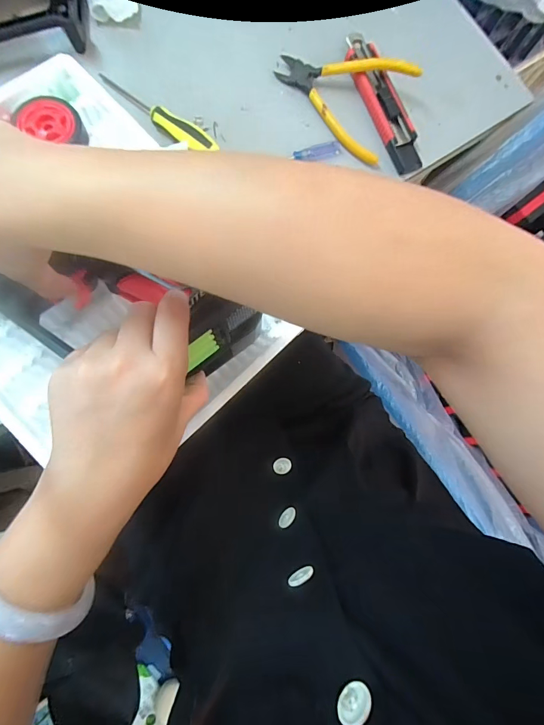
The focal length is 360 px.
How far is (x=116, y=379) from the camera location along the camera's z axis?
189mm

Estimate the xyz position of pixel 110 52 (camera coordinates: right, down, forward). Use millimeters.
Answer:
(-175, -337, 391)

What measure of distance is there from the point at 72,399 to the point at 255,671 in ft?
0.569

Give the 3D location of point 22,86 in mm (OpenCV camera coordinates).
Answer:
(-234, -260, 339)

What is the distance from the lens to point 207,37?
408mm

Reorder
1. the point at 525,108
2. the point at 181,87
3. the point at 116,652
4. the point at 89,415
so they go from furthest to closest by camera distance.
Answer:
the point at 116,652
the point at 525,108
the point at 181,87
the point at 89,415

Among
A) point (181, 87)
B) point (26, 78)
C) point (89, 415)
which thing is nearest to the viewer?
point (89, 415)

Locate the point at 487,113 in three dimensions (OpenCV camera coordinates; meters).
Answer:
(0.252, -0.291, 0.421)

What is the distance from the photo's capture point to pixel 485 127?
16.46 inches

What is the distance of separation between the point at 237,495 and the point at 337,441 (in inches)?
4.14

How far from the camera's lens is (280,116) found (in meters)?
0.398

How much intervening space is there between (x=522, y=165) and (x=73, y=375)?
1.714 ft

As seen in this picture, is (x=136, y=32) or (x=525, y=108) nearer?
(x=136, y=32)

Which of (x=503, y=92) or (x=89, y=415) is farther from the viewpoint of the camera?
(x=503, y=92)

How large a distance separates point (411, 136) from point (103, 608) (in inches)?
29.31

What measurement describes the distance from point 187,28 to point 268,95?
4.82 inches

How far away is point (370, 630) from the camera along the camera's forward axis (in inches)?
6.99

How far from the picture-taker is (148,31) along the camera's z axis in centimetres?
40.2

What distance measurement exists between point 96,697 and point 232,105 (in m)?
0.773

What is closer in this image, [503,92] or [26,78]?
[26,78]

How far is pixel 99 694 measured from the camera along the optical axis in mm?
494

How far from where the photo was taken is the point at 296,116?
0.398 meters

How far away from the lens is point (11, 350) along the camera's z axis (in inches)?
12.65
